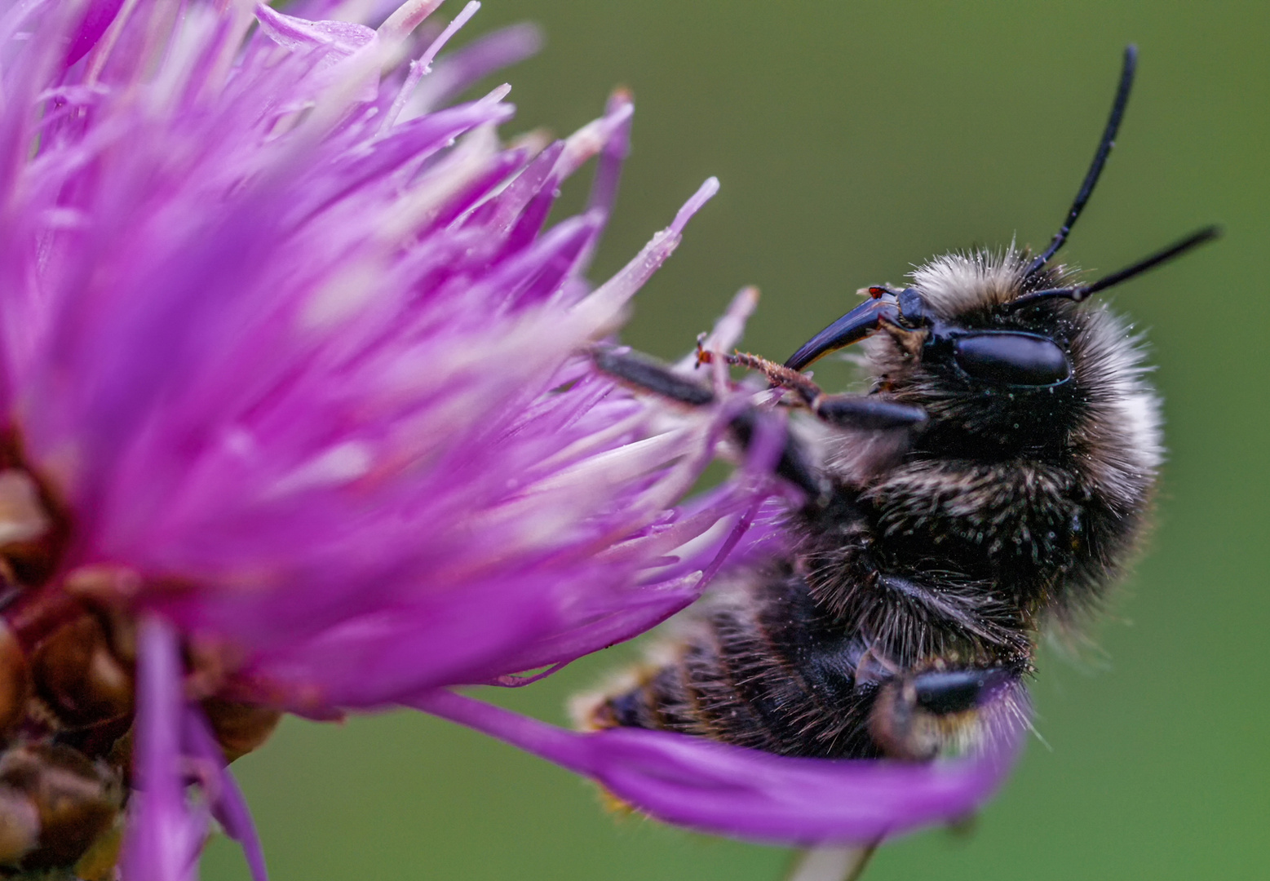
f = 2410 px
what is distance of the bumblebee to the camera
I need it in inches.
I'd estimate 2 inches.
